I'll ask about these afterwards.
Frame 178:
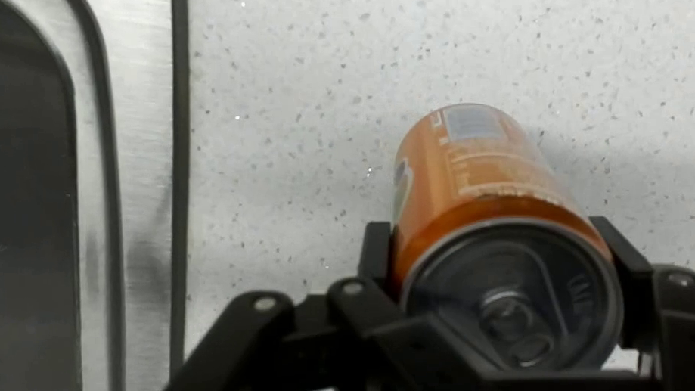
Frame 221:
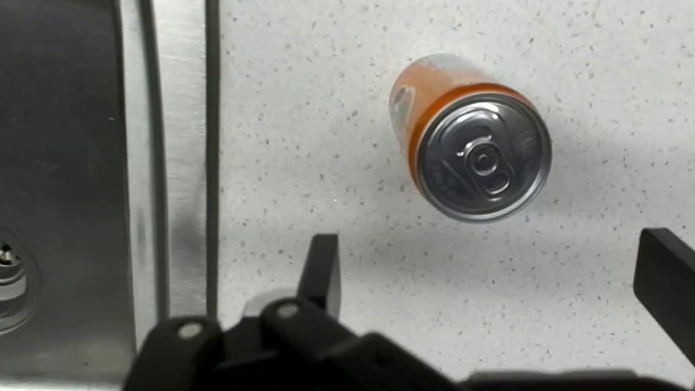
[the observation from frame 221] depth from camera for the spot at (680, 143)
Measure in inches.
12.4
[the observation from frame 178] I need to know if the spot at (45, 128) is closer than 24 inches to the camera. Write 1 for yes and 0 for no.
1
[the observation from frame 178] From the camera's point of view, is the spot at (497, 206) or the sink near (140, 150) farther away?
sink near (140, 150)
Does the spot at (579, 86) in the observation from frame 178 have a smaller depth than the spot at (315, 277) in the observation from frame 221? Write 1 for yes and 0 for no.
0
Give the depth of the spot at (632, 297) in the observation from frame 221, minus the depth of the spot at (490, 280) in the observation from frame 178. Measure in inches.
8.7
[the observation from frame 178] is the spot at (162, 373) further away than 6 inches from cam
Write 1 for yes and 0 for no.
1
